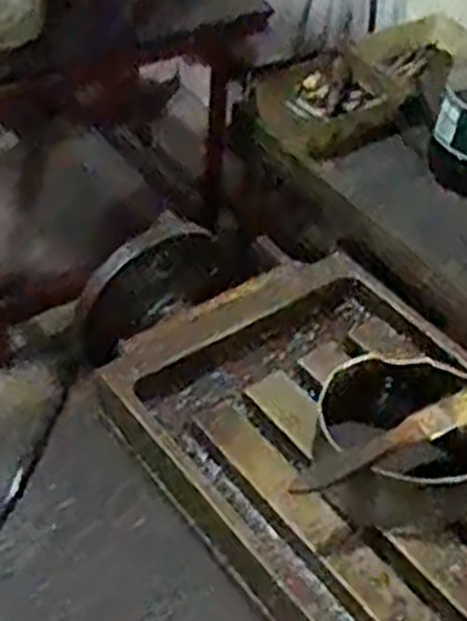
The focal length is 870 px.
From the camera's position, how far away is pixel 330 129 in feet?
5.314

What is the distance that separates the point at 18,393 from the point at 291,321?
116.8cm

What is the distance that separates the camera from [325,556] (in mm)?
532

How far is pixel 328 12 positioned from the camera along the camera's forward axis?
6.986 feet

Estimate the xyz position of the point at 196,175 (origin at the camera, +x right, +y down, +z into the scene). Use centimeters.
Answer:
(-8.6, -30.6, 200.5)

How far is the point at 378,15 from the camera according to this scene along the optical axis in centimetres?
208.2

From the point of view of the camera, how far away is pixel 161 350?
635 mm

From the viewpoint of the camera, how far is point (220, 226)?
2.049 m

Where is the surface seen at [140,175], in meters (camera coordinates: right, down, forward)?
(-0.212, -0.305, 1.998)

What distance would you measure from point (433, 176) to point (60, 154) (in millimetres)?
843

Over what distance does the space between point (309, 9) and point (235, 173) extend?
477 millimetres

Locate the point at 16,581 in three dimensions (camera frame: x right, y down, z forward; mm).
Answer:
(-354, 443, 1398)

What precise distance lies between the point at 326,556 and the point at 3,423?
1296 millimetres

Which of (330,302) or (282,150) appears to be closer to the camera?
(330,302)

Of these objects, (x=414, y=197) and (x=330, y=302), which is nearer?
(x=330, y=302)

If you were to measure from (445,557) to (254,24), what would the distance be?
1.194m

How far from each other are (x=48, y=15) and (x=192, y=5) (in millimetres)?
259

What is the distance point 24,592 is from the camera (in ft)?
4.579

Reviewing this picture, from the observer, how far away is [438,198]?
154.4cm

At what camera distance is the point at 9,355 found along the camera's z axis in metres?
1.809
